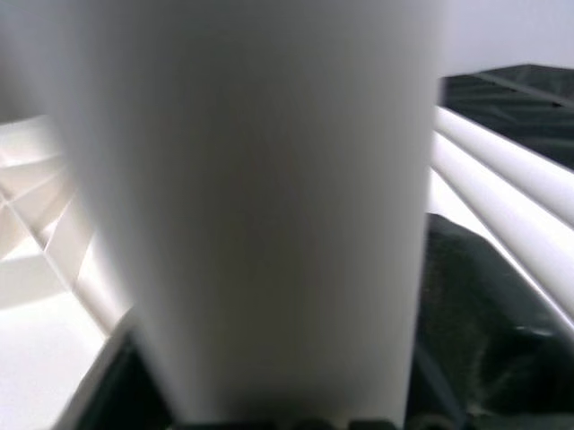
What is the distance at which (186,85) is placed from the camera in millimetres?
36

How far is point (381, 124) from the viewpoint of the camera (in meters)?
0.04

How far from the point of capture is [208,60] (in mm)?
35

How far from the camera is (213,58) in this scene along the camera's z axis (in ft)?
0.12

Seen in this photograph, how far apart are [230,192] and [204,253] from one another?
11 mm

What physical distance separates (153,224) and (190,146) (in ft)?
0.06

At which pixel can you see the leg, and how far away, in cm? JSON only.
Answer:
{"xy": [261, 206], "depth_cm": 4.2}

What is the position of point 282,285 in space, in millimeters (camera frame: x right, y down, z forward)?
(-1, 10, 47)

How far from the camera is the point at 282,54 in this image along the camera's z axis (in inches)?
1.41

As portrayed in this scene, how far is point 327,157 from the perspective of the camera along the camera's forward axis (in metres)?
0.04

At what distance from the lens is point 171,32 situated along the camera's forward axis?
1.39 inches

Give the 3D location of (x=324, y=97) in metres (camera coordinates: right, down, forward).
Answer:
(0.004, -0.012, 0.038)

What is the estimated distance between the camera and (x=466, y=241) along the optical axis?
66mm

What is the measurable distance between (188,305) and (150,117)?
0.03m
